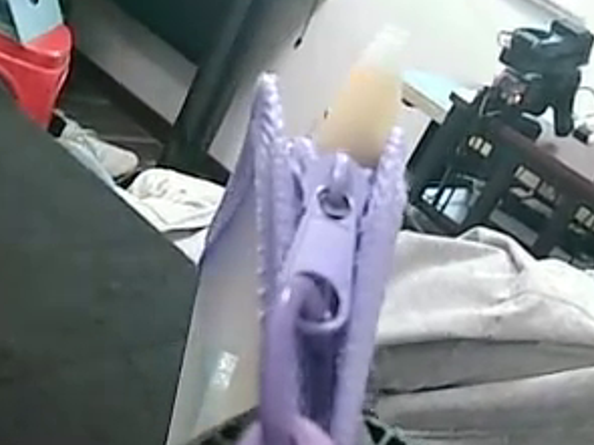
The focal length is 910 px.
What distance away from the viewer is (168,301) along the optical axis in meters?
0.604

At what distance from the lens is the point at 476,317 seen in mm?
593

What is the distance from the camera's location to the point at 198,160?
2.555 m

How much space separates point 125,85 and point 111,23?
7.27 inches

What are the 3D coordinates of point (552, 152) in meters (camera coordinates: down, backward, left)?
(-0.096, -1.221, -0.348)

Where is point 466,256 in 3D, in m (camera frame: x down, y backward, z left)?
(0.024, -0.626, -0.118)

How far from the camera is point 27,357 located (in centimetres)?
49.2

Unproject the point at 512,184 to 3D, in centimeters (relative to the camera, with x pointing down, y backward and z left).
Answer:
(-5.4, -126.2, -30.2)

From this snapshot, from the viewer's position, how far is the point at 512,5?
2.022 meters

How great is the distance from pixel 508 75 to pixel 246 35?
1368 mm

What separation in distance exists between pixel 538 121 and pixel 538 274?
0.740 metres

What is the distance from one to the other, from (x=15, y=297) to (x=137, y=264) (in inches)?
4.19

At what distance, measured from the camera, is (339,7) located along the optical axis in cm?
228.0

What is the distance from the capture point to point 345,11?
226.8cm

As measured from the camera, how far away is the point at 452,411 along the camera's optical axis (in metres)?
0.608

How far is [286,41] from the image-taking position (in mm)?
2388

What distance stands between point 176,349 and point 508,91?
30.78 inches

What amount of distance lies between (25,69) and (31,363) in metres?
1.429
